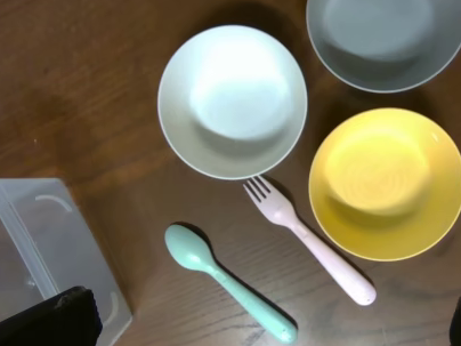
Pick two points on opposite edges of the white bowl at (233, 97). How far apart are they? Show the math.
Physical span ≈ 12.1 cm
Edge pixels: (232, 25), (232, 178)
Span in the image = 178 − 25 = 153 px
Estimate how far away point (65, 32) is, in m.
0.35
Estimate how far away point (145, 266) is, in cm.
36.3
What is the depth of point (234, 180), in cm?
34.5
